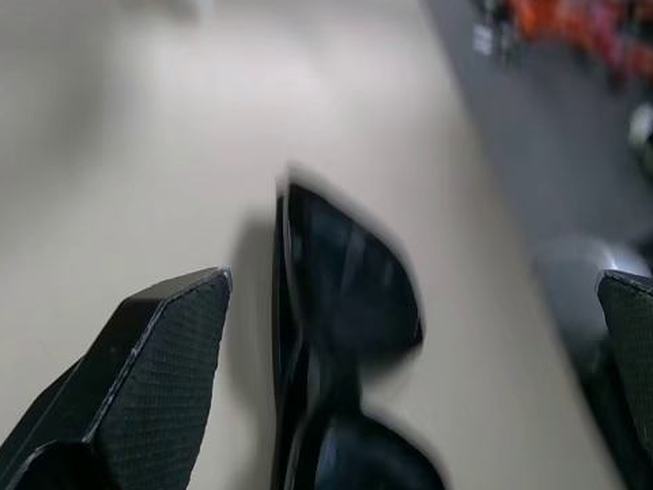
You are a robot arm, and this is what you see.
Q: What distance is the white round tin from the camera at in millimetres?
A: I don't see any white round tin in this image.
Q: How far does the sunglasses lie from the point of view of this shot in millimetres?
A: 133 millimetres
